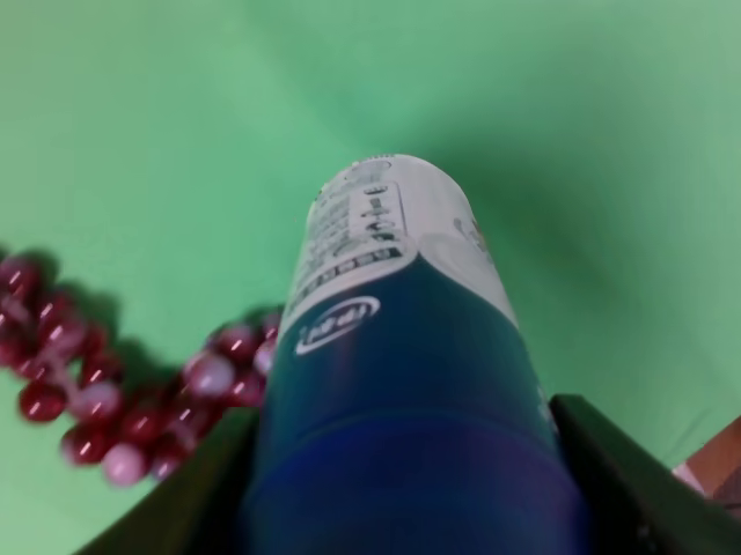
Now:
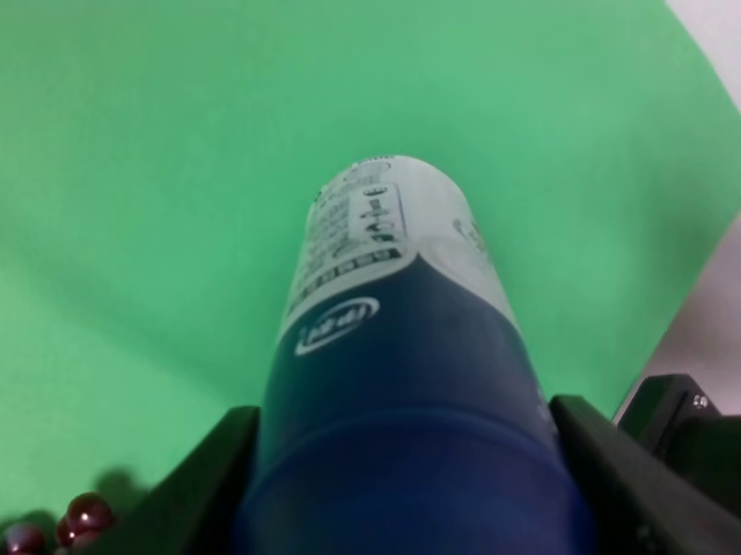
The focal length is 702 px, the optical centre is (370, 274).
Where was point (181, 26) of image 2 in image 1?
out of view
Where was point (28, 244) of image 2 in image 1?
[297, 63]
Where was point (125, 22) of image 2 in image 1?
out of view
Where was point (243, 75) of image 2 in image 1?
out of view
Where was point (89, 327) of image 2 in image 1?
[342, 153]
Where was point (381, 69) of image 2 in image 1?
out of view
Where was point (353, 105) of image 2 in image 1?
out of view
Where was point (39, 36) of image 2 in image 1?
out of view
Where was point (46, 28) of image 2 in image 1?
out of view
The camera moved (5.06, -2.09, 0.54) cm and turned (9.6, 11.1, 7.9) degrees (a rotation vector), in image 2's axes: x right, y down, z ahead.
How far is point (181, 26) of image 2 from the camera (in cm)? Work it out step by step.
In image 1: out of view, so can't triangulate
Depth by eye ≈ 39.5 cm
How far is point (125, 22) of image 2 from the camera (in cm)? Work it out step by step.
In image 1: out of view, so can't triangulate
Depth by eye ≈ 38.1 cm
